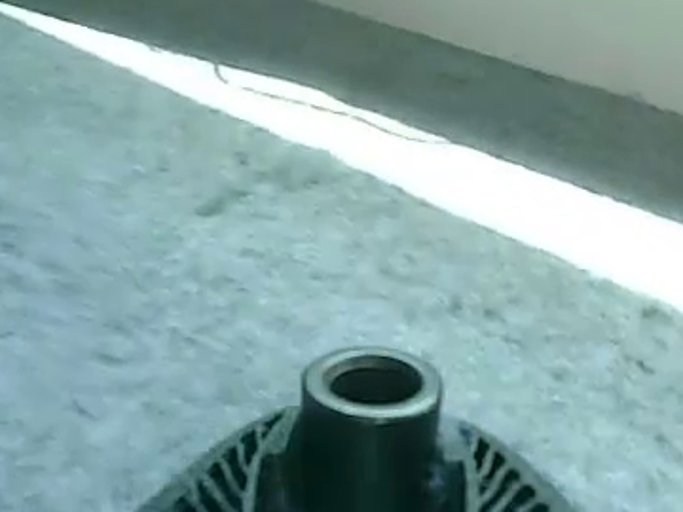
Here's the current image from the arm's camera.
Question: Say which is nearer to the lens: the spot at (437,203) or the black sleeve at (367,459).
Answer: the black sleeve at (367,459)

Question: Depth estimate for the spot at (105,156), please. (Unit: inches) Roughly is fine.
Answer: 17 in

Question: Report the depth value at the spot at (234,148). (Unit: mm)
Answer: 432 mm

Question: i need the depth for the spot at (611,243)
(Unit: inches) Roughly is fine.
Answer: 14 in

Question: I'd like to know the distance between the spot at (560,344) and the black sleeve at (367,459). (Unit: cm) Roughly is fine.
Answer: 22 cm

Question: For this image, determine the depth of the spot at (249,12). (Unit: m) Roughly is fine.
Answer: 0.58 m

